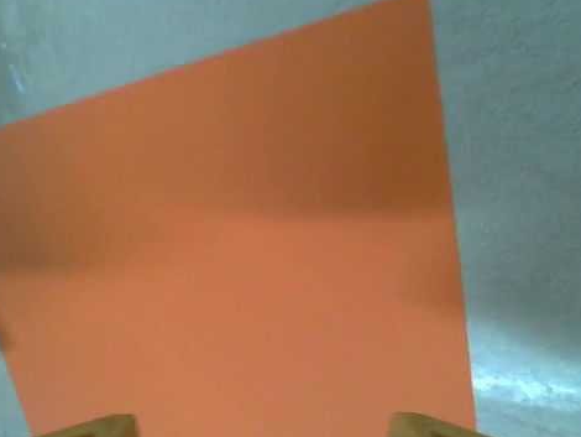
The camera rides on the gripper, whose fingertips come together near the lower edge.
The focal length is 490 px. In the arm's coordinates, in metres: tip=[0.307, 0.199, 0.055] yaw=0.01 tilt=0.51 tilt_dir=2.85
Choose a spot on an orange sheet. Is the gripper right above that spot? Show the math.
Orange sheet: pixel (209, 244)
Going straight down, the gripper lands at: (342, 339)
Gap right in the picture ≈ -0.042 m
Gap up in the picture ≈ 0.021 m
Picture right, in the arm's axes = (cos(yaw), sin(yaw)) = (cos(0.01), sin(0.01)) = (1.000, 0.010)
Picture up, in the arm's axes = (-sin(yaw), cos(yaw)) = (-0.010, 1.000)
Move = gap right · picture right + gap up · picture up = -0.042 · (1.000, 0.010) + 0.021 · (-0.010, 1.000) = (-0.042, 0.021) m
New position = tip + move = (0.307, 0.199) + (-0.042, 0.021) = (0.265, 0.220) m
Distance to move = √((-0.042)² + 0.021²) = 0.047 m
Lined up (within 0.02 m)? 0.047 ≥ 0.02, so no
